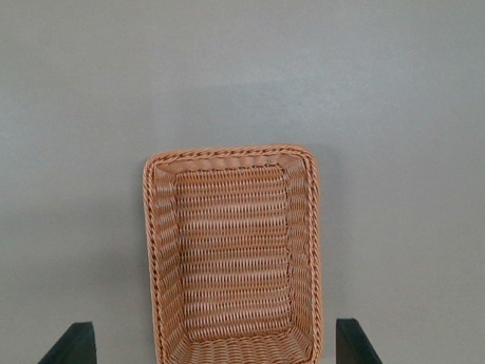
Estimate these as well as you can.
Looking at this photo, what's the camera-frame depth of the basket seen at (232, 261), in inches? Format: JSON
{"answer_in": 25.1}
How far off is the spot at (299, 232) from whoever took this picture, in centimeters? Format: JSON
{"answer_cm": 60.5}
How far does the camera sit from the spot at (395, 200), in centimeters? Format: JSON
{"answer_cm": 63.7}
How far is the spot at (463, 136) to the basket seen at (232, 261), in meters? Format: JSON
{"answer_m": 0.407}
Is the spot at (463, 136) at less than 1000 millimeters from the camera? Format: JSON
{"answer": true}
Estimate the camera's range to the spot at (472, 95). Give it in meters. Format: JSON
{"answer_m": 0.622}
